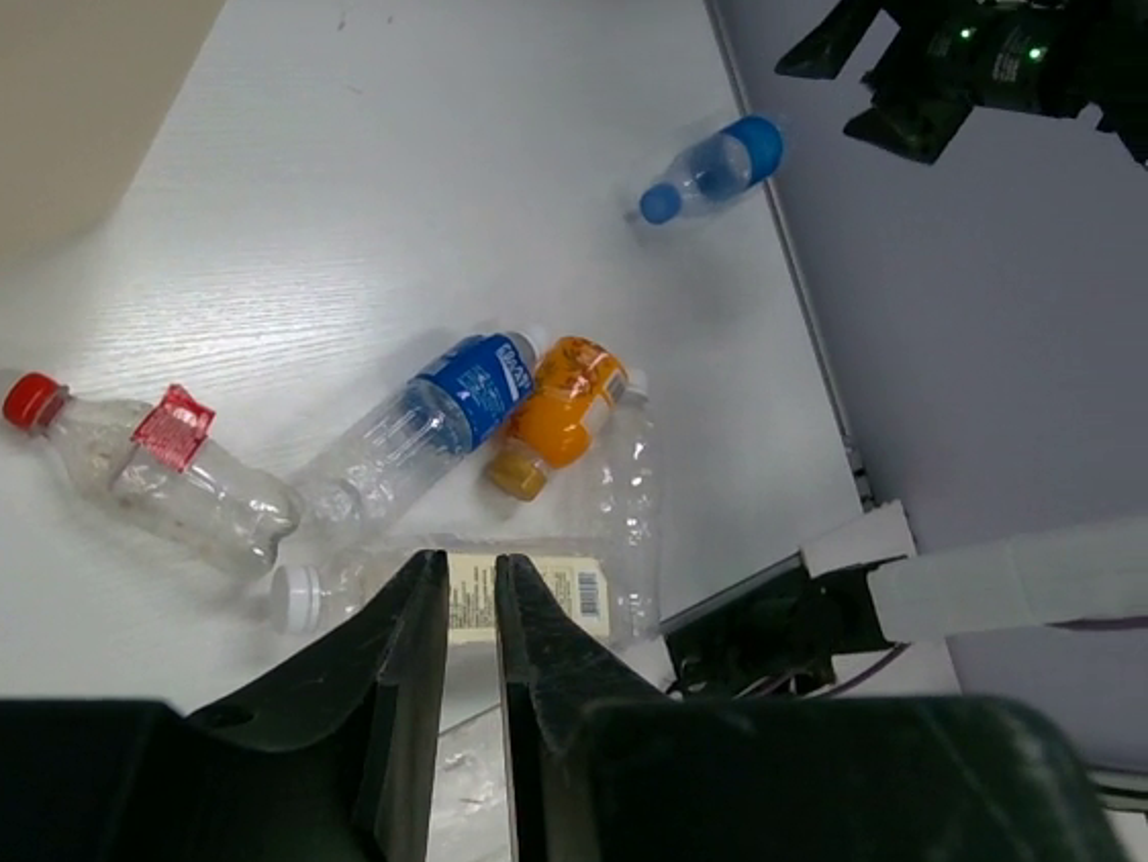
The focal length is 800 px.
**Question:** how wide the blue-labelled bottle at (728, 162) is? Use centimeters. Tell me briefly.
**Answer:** To grasp the blue-labelled bottle at (728, 162), the gripper must open about 6.0 cm.

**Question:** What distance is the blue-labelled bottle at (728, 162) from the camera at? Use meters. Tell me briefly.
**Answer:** In this image, the depth of the blue-labelled bottle at (728, 162) is roughly 0.686 m.

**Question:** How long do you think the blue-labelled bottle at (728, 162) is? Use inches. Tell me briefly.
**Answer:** The longest visible dimension of the blue-labelled bottle at (728, 162) is 5.9 in.

